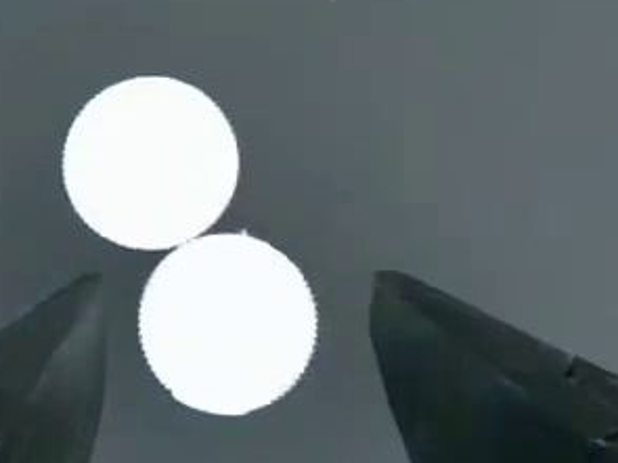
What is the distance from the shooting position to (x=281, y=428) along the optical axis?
0.164 meters

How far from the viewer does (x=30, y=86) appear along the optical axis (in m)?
0.156

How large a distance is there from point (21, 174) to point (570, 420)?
0.131 meters

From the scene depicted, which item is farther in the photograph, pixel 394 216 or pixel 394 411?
pixel 394 216

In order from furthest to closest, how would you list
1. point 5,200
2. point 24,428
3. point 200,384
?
point 5,200 → point 200,384 → point 24,428

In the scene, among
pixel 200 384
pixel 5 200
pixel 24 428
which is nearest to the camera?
pixel 24 428

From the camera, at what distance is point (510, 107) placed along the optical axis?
172 mm

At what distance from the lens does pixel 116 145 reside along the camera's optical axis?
0.326ft

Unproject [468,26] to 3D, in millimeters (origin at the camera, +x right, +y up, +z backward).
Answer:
(38, 50, -171)

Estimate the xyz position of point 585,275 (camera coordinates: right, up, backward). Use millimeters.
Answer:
(63, -10, -174)

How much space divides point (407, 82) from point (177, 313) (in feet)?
0.309

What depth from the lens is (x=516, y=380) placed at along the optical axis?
76 millimetres

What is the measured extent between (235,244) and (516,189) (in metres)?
0.093

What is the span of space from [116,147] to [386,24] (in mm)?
92

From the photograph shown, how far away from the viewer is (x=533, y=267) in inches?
6.80

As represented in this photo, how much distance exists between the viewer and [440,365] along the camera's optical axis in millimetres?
89

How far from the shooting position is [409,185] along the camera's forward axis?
169 millimetres

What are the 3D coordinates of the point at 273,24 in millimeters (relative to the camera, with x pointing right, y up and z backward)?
(-9, 51, -165)

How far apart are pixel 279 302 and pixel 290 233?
2.48 inches

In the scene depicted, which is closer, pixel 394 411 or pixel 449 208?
pixel 394 411

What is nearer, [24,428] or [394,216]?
[24,428]

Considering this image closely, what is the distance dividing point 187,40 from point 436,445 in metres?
0.111

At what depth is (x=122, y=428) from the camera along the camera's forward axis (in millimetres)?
158
